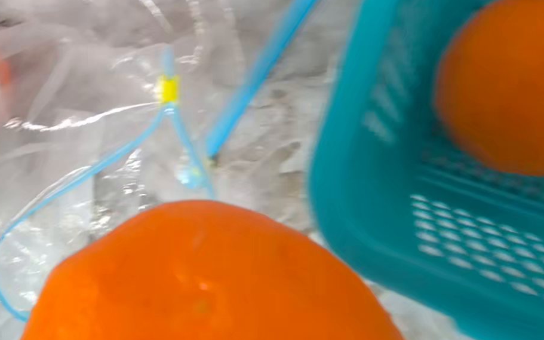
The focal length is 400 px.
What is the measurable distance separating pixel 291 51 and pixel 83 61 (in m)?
0.161

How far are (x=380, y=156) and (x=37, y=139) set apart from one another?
26.4cm

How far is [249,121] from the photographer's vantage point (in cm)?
27.0

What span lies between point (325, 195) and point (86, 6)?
249 mm

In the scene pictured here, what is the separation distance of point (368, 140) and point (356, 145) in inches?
0.54

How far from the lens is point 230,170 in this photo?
272mm

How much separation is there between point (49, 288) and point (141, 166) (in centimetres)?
22.8

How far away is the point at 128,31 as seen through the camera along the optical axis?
0.943 feet

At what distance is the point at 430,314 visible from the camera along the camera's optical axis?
0.822 feet

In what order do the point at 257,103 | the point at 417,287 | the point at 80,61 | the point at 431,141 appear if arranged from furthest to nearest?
the point at 80,61
the point at 257,103
the point at 431,141
the point at 417,287

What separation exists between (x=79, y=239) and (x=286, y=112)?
0.183 m

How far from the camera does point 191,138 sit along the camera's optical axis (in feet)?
0.910

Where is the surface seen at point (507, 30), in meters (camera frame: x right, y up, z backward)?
(0.091, 0.051, -0.178)

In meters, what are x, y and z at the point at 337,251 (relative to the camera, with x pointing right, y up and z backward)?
(0.023, -0.029, -0.157)

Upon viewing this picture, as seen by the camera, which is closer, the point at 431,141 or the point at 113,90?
the point at 431,141

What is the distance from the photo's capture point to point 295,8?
26.4cm

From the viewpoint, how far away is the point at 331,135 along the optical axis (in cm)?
15.8

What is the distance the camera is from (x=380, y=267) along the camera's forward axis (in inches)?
6.07

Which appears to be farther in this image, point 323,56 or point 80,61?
point 80,61

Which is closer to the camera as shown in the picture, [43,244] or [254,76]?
[254,76]

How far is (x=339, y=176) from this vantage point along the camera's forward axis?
6.17 inches

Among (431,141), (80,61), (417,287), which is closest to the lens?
(417,287)

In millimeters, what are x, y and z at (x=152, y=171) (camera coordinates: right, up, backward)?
(-88, -1, -283)
